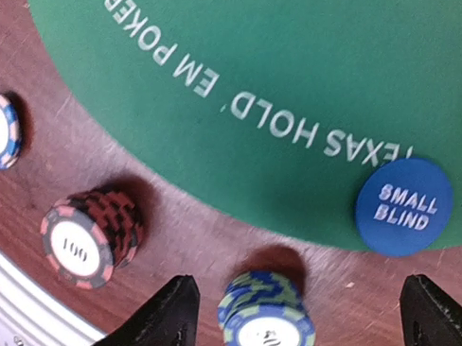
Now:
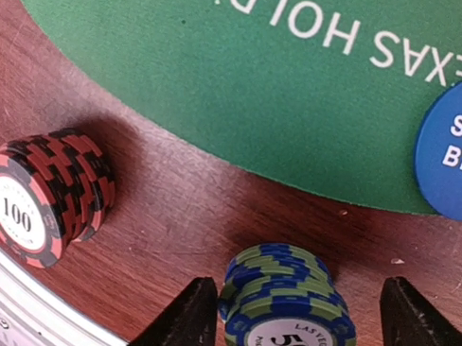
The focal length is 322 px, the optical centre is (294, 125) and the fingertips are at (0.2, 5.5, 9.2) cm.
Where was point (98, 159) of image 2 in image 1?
[133, 210]
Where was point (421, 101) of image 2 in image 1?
[358, 177]
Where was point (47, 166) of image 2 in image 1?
[102, 217]
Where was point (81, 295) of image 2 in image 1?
[102, 314]
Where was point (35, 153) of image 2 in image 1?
[93, 207]
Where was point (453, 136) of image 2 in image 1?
[382, 199]
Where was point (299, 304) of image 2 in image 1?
[275, 309]
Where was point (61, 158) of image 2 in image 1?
[110, 210]
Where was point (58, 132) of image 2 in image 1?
[100, 189]
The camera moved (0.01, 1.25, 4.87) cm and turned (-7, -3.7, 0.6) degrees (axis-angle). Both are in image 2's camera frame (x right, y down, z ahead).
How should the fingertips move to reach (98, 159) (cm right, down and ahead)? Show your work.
Same point in image 1: (133, 210)
Lens distortion: large, but it has little effect on this depth
Corrected for the turn = (133, 210) rotated by (7, 3.7, -0.6) degrees = (162, 169)
Disparity in x = 162 − 98 = 64 px
Pixels from centre = 162 − 294 = -132 px
Depth = (focal length × move right − pixels from centre × move ahead) ÷ disparity = (322 × 0.01 − (-132) × 4.87) ÷ 64 = (3.22 − (-642.84)) ÷ 64 = 646.06 ÷ 64 = 10.1 cm
Right of the camera ≈ -7.1 cm
Down from the camera ≈ 1.2 cm
From the fingertips = (right, down, depth) − fingertips = (-7.1, 1.2, 10.1) − (0.2, 5.5, 9.2) = (-7.3, -4.3, 0.9) cm
Between the fingers? no
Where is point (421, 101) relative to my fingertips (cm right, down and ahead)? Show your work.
Same point in image 1: (358, 177)
Lens distortion: too large to triangulate
Depth ≈ 9.1 cm
Right of the camera ≈ 3.8 cm
Down from the camera ≈ -0.7 cm
From the fingertips = (right, down, depth) − fingertips = (3.8, -0.7, 9.1) − (0.2, 5.5, 9.2) = (3.6, -6.2, -0.1) cm
Between the fingers? no
